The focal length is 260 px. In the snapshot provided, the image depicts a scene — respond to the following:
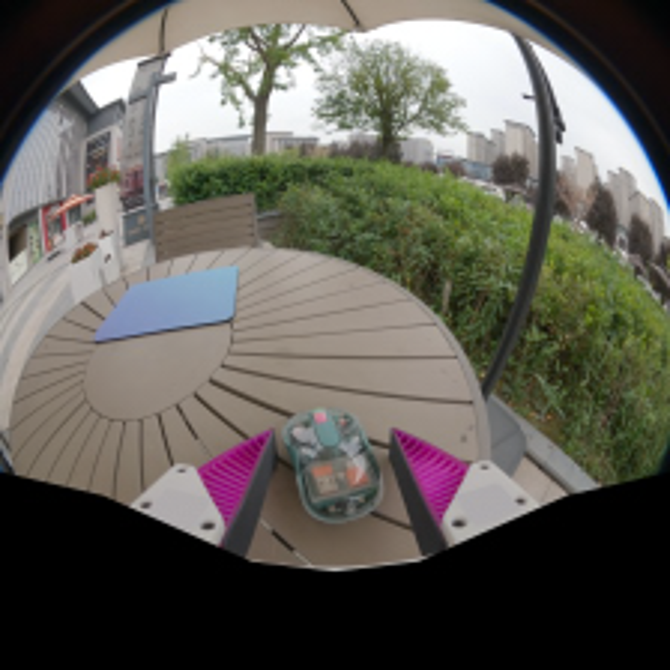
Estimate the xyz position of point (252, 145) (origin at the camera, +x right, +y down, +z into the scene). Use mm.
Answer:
(-1632, -3737, 3968)

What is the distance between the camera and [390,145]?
16.783ft

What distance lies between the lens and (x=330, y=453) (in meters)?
0.17

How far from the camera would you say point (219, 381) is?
0.26 meters

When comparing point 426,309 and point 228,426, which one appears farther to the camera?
point 426,309

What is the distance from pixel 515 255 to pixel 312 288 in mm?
1285

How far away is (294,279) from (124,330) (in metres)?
0.31

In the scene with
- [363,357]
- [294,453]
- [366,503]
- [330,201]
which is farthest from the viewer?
[330,201]

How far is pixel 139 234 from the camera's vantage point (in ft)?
12.65

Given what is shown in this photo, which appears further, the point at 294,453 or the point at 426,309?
the point at 426,309

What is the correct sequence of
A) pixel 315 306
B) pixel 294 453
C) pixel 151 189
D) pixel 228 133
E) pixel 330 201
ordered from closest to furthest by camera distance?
pixel 294 453 < pixel 315 306 < pixel 330 201 < pixel 151 189 < pixel 228 133

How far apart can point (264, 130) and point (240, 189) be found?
230.5 cm

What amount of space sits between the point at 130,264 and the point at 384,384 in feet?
13.59

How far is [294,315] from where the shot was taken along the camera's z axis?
1.187 feet

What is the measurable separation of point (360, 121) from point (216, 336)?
6794 mm

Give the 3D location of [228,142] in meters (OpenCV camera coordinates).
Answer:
(-2.194, -3.954, 3.937)

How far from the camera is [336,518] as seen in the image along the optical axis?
14.1cm

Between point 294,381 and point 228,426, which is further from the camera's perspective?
point 294,381

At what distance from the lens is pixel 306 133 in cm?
454.3

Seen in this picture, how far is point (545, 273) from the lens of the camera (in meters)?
0.98

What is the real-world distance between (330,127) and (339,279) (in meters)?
6.28

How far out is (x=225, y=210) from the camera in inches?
38.31

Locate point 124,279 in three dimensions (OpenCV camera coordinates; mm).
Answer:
(-534, -138, 486)
